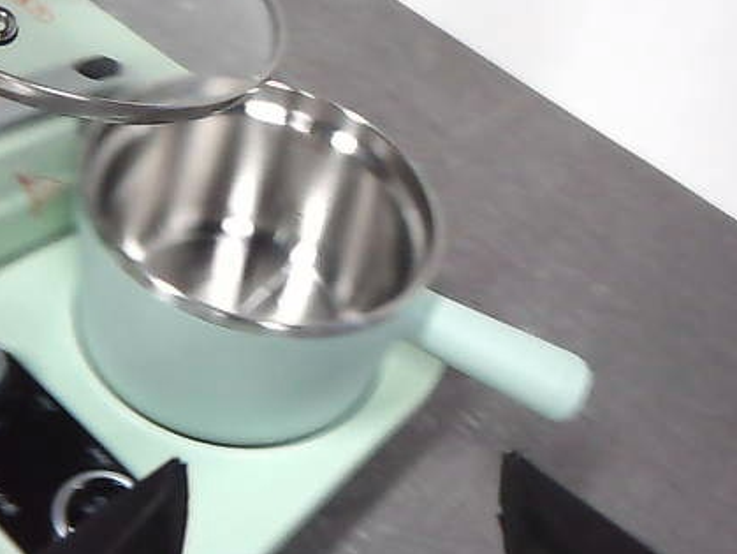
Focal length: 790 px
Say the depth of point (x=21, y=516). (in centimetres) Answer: 30.0
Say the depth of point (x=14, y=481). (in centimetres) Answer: 30.8
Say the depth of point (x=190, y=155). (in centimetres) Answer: 37.0
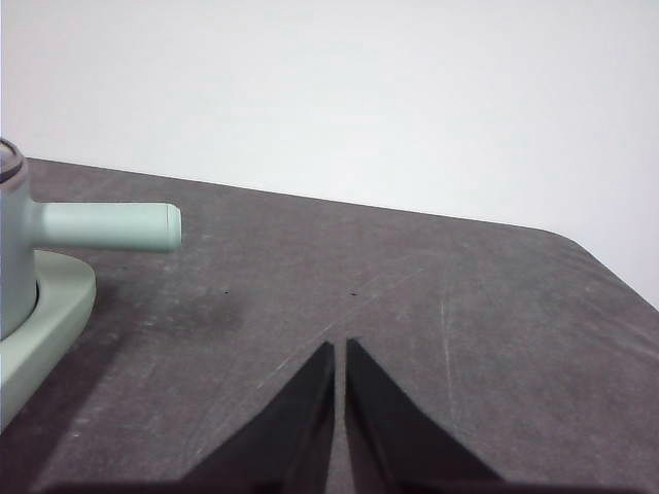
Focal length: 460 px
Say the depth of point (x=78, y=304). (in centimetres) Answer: 30.3
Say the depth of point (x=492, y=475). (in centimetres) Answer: 6.8
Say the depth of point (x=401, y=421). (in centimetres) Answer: 8.1
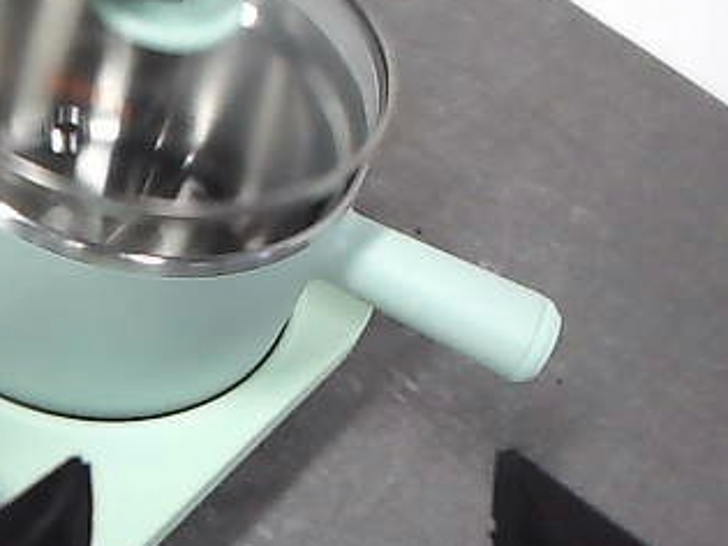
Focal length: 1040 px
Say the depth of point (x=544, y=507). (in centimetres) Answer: 10.7
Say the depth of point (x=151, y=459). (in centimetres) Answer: 34.5
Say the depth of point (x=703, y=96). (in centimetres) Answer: 73.4
